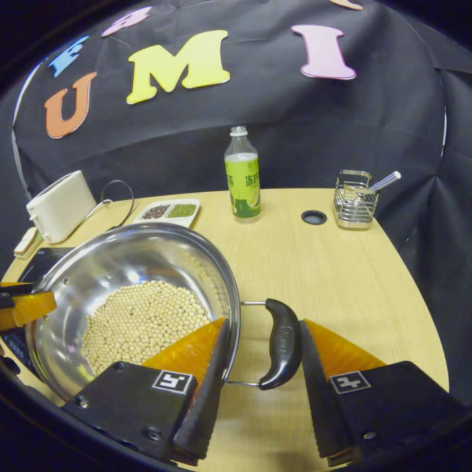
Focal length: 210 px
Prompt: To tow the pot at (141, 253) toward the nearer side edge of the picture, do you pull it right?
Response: no

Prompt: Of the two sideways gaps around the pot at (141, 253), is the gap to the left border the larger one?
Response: no

